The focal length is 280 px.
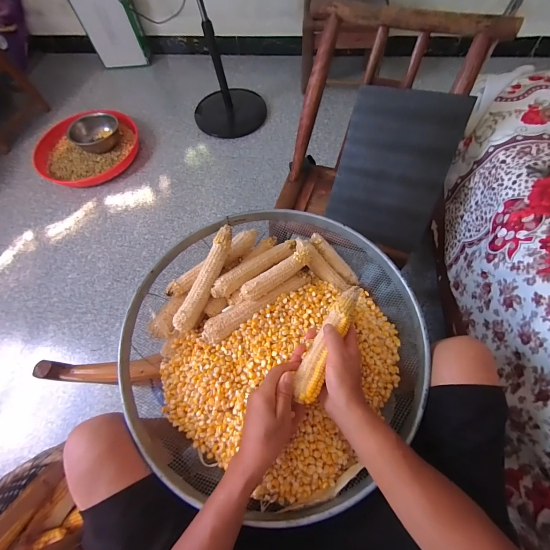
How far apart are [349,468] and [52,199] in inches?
59.18

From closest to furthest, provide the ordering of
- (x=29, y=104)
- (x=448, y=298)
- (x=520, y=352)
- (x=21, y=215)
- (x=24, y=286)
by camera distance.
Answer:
(x=520, y=352) < (x=448, y=298) < (x=24, y=286) < (x=21, y=215) < (x=29, y=104)

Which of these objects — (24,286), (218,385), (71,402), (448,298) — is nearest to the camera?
(218,385)

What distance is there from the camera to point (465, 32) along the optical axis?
0.54 metres

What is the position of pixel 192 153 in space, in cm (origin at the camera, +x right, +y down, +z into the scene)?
(-39.1, -57.9, 132.7)

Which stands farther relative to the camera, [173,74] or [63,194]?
[173,74]

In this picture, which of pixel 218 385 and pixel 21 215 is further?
pixel 21 215

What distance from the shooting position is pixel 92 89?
157.4 cm

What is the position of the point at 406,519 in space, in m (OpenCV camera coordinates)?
(0.158, 0.294, 0.336)

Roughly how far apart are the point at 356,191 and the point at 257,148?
77.2 centimetres

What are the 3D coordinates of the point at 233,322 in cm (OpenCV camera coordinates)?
(-7.4, 8.5, 49.8)

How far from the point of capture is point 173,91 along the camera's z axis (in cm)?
155.9

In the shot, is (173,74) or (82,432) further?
(173,74)

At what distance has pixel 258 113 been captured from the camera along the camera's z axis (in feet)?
4.60

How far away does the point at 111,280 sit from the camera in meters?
1.05

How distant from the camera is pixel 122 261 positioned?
1.08 m

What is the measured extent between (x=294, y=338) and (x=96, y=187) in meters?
1.25

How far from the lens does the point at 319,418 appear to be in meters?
0.43

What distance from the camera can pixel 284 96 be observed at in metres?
1.46

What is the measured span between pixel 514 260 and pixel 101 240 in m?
1.30

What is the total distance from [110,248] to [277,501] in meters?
1.05

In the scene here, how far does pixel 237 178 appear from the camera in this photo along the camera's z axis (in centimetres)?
124.7

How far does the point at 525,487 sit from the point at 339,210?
64.8 cm
